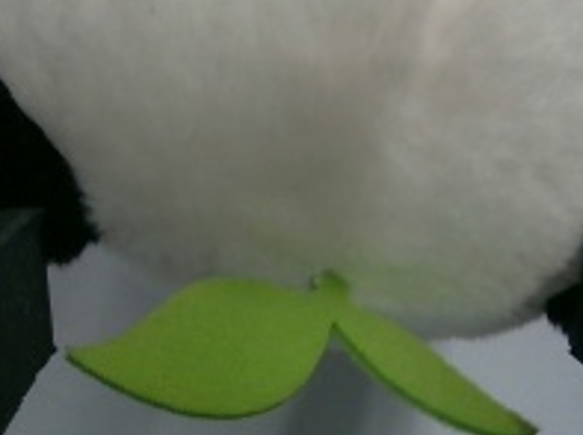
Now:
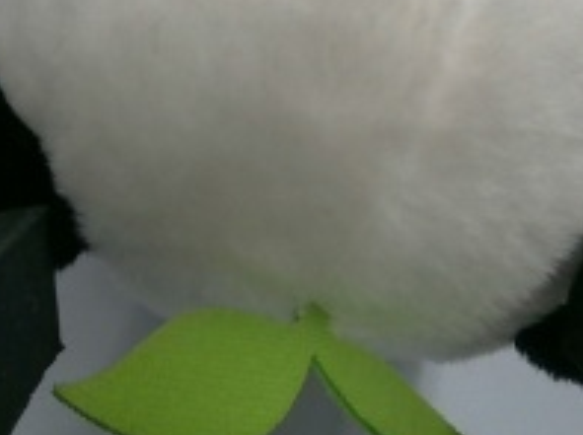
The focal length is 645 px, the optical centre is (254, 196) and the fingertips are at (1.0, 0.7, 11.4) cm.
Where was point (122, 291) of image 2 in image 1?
[136, 282]
